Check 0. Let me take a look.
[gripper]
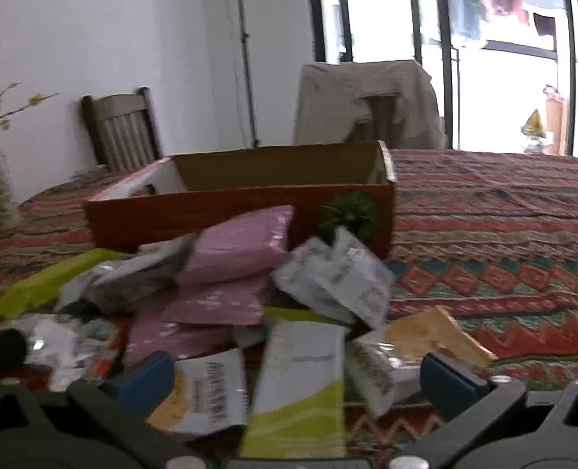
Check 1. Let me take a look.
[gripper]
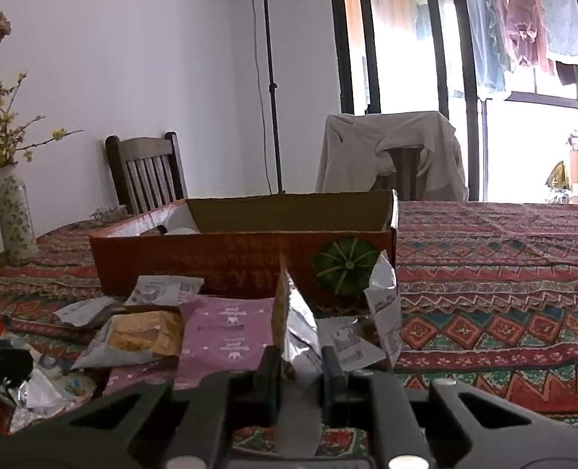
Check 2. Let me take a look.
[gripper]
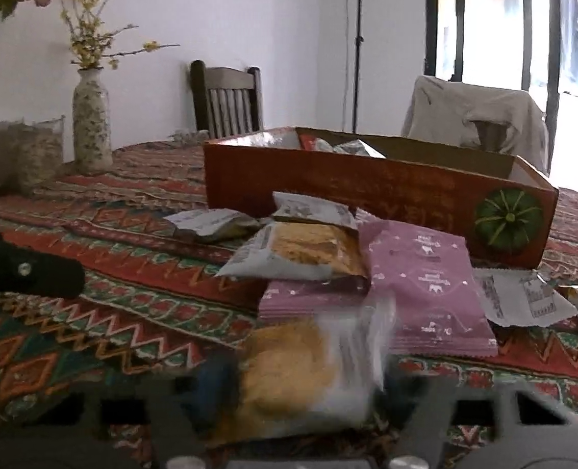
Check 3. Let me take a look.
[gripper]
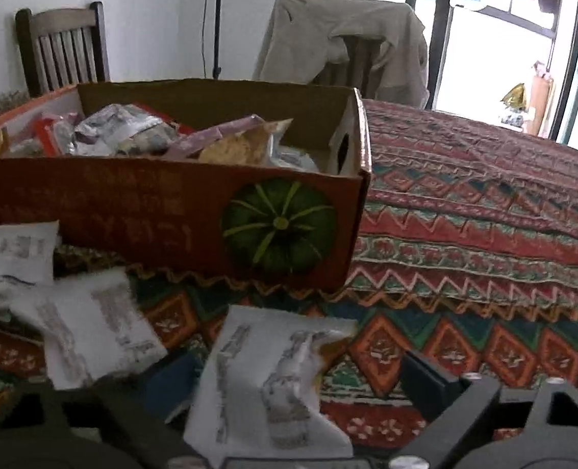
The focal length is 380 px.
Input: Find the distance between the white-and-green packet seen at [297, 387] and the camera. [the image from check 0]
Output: Roughly 178 mm
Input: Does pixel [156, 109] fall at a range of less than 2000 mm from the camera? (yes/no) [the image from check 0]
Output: Yes
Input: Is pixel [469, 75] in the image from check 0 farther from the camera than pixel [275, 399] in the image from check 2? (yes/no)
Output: Yes
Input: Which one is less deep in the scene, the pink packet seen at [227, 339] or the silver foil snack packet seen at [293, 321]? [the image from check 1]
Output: The silver foil snack packet
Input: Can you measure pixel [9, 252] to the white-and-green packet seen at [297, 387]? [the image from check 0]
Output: Roughly 532 mm
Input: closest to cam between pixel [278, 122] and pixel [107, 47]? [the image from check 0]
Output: Pixel [107, 47]
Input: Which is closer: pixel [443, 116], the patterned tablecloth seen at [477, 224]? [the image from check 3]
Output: The patterned tablecloth seen at [477, 224]
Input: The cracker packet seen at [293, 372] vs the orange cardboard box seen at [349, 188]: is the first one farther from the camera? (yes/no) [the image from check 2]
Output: No
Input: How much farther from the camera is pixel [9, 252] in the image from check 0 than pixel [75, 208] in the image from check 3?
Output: 274 mm
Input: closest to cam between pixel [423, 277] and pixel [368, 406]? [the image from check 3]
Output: Pixel [368, 406]
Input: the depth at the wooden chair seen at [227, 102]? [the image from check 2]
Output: Roughly 1179 mm
